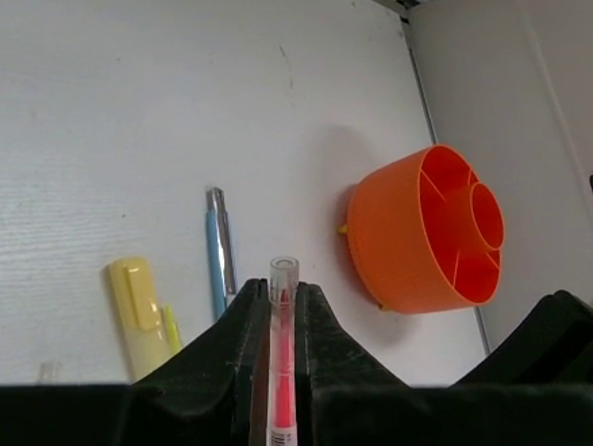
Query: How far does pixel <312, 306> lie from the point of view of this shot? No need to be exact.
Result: Around 12 cm
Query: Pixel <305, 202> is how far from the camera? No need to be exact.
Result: Around 47 cm
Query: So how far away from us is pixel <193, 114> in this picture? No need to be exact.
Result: Around 40 cm
